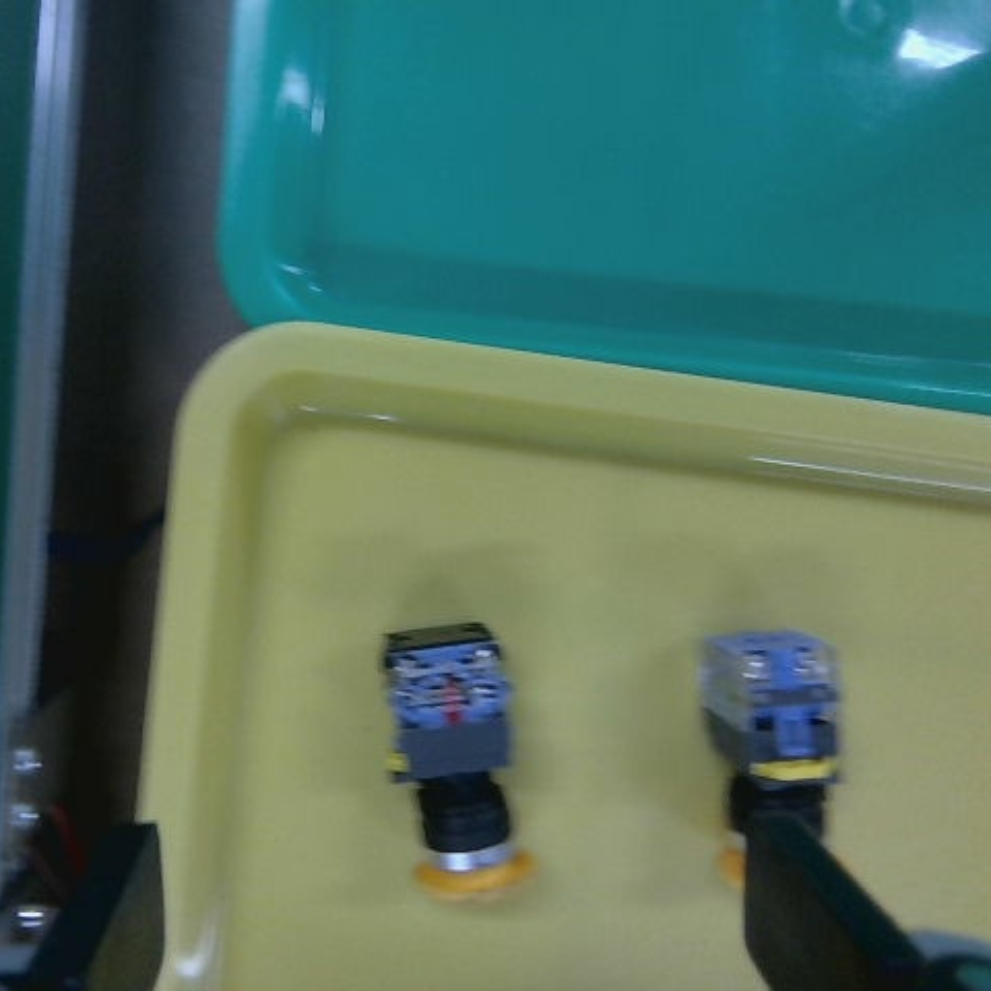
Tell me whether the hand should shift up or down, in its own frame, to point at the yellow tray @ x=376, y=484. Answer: up
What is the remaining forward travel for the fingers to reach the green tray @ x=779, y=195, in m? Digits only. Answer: 0.153
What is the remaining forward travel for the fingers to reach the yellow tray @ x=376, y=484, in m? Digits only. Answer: 0.147
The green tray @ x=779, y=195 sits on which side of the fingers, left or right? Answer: right
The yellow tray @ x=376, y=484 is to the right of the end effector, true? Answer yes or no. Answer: No
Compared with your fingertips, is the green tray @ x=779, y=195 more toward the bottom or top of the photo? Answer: Top
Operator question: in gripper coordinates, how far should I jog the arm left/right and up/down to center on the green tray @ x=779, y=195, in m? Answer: right: 0.114, up: 0.140
